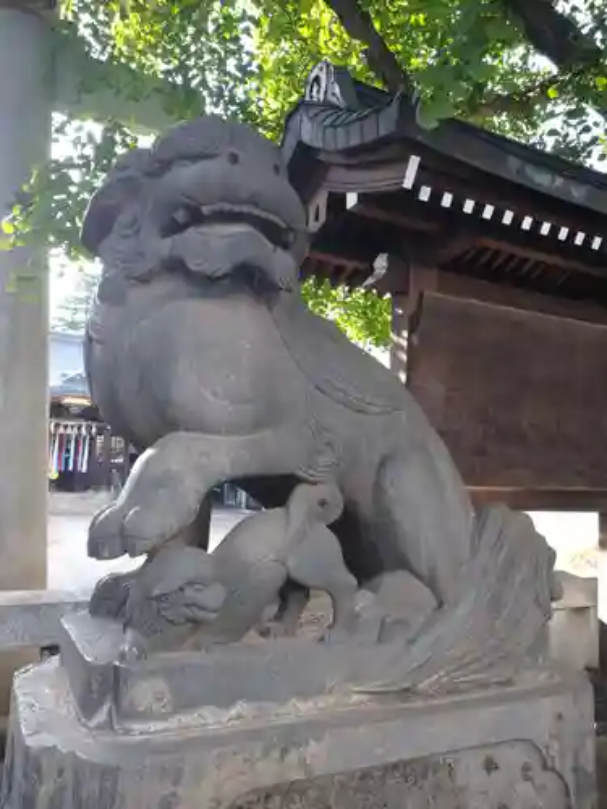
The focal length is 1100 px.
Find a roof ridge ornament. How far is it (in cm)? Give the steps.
Position in the image: (331, 86)
Endpoints: (309, 75), (360, 102)
Apparent size = √((360 − 309)² + (102 − 75)²) = 58 px
Actual size ≈ 25.0 cm
Depth = focal length × actual size ÷ apparent size = 1100 × 25.0 ÷ 58 = 474.1 cm
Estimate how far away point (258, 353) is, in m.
2.75
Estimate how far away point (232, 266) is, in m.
2.69
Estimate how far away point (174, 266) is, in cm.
274.7
